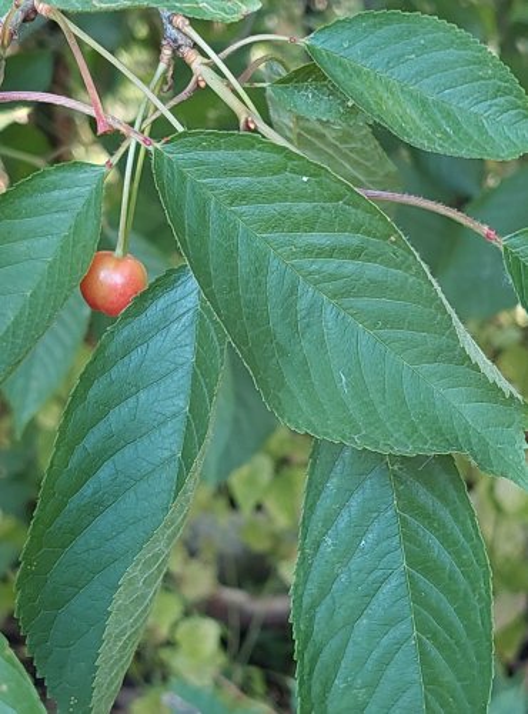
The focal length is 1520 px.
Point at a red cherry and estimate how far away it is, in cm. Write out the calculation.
Location: (113, 282)
Opposite edges: (89, 303), (137, 260)
Apparent size = sqrt((137 - 89)^2 + (303 - 260)^2) = 64 px
Real size: about 1.4 cm
Depth = focal length * real size / apparent size = 1520 * 1.4 / 64 = 33.2 cm
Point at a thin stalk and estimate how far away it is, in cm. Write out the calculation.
Location: (130, 169)
Opposite edges: (116, 254), (160, 63)
Apparent size = sqrt((160 - 116)^2 + (254 - 63)^2) = 196 px
Real size: about 4.2 cm
Depth = focal length * real size / apparent size = 1520 * 4.2 / 196 = 32.6 cm
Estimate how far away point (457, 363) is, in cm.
29.9
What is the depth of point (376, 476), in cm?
32.5
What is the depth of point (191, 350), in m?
0.323
